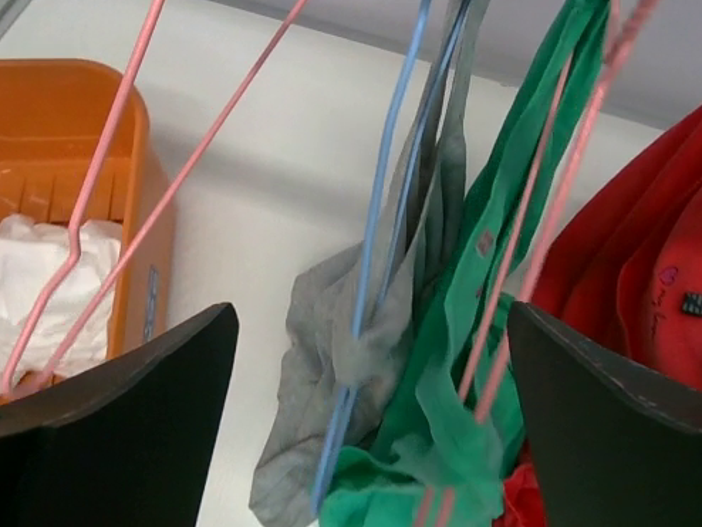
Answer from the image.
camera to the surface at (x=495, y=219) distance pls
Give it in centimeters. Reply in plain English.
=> In this image, the depth of the surface at (x=495, y=219) is roughly 35.6 cm.
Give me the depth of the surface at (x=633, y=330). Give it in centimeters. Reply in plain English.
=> The range from the camera to the surface at (x=633, y=330) is 36.7 cm.
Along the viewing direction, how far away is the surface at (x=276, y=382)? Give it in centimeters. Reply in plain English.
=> The surface at (x=276, y=382) appears at a camera distance of 55.8 cm.
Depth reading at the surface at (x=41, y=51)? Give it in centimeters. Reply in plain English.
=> The distance between the lens and the surface at (x=41, y=51) is 70.8 cm.
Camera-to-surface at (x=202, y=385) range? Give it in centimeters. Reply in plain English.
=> Relative to the camera, the surface at (x=202, y=385) sits at a depth of 12.3 cm.
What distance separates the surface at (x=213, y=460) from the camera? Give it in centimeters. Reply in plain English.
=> The surface at (x=213, y=460) lies at roughly 53.1 cm from the camera.
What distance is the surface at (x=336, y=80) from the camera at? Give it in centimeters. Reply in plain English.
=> The surface at (x=336, y=80) has a depth from the camera of 69.9 cm.
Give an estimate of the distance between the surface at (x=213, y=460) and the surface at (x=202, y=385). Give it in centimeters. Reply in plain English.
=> Straight-line distance, the surface at (x=213, y=460) to the surface at (x=202, y=385): 44.9 cm.
